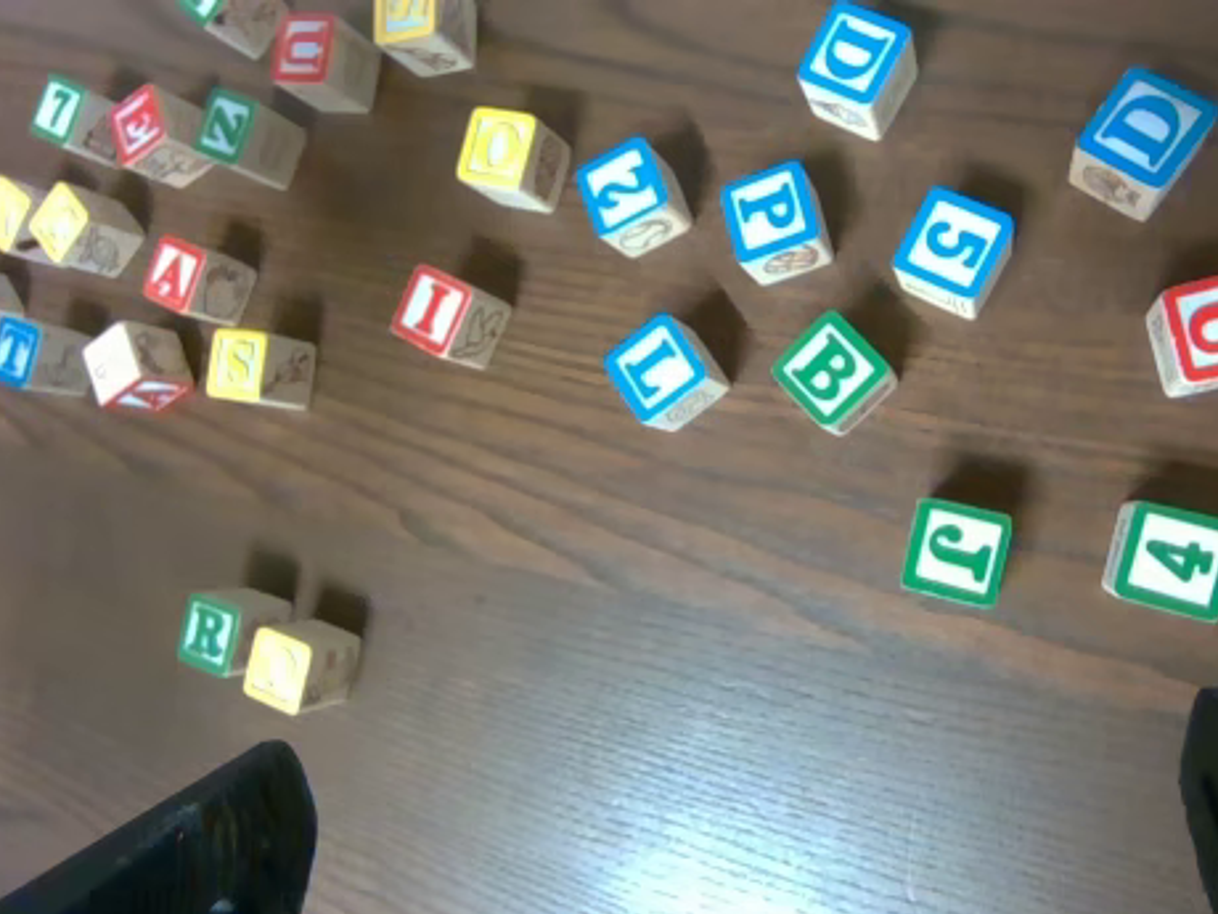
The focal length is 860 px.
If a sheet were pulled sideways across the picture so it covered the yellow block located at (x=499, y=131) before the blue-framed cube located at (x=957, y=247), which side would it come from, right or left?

left

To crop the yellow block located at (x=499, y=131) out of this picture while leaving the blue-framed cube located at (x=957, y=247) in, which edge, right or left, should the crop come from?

left

